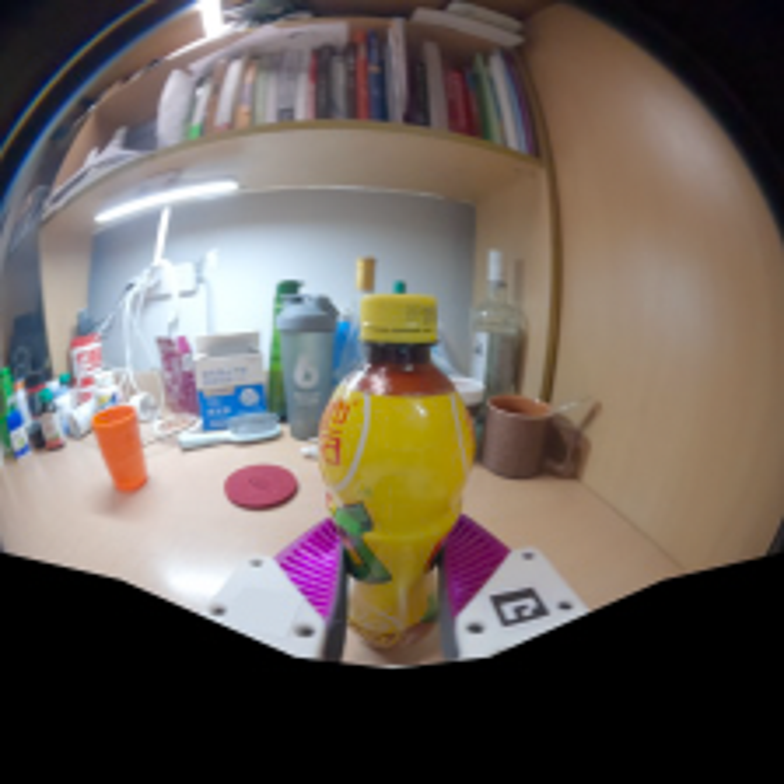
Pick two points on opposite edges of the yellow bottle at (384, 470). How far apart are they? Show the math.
True size ≈ 4.4 cm
Edge pixels: (323, 470), (467, 470)
Apparent size = 467 - 323 = 144 px
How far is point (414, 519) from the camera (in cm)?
8.8
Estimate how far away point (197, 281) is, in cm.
60.6
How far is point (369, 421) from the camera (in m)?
0.084
